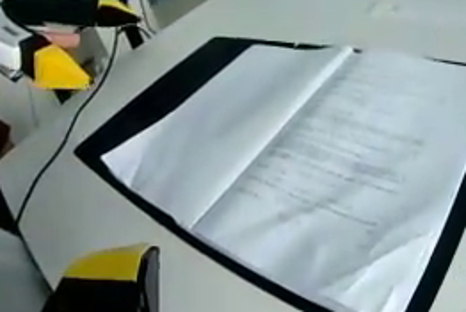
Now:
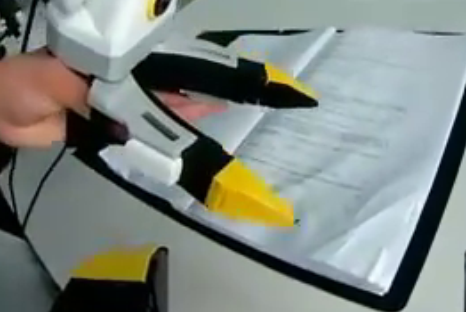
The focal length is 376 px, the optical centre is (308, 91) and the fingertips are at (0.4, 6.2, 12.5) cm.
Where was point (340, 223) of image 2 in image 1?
[351, 260]
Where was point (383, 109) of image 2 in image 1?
[399, 140]
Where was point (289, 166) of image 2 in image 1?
[299, 193]
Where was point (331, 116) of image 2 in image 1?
[345, 144]
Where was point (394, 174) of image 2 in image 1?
[409, 211]
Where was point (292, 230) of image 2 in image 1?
[302, 262]
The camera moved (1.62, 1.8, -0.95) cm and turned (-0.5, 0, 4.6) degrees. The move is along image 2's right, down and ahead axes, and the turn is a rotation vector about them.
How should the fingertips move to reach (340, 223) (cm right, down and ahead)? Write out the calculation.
Match in image 1: (351, 260)
Lens distortion: too large to triangulate
Depth ≈ 25.1 cm
Right of the camera ≈ 2.2 cm
Down from the camera ≈ 9.2 cm
From the fingertips = (right, down, depth) - fingertips = (2.2, 9.2, 25.1) - (0.4, 6.2, 12.5) = (1.8, 3.0, 12.6) cm
Between the fingers? no
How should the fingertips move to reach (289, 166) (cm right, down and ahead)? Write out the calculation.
Match in image 1: (299, 193)
Lens distortion: small
Corrected for the turn = (299, 193) rotated by (0.5, 0, -4.6) degrees = (307, 190)
Parallax in y = 190 - 166 = 24 px
Pixels from centre = 190 - 91 = 99 px
Depth = (focal length × move down - pixels from centre × move ahead) / parallax = (376 × 1.8 - 99 × (-0.95)) / 24 = (676.8 - (-94.05)) / 24 = 770.85 / 24 = 32.1 cm
Right of the camera = (x - centre x) × depth / focal length = (289 - 308) × 32.1 / 376 = -1.6 cm
Down from the camera = (y - centre y) × depth / focal length = (166 - 91) × 32.1 / 376 = 6.4 cm
From the fingertips = (right, down, depth) - fingertips = (-1.6, 6.4, 32.1) - (0.4, 6.2, 12.5) = (-2.0, 0.2, 19.6) cm
Between the fingers? no
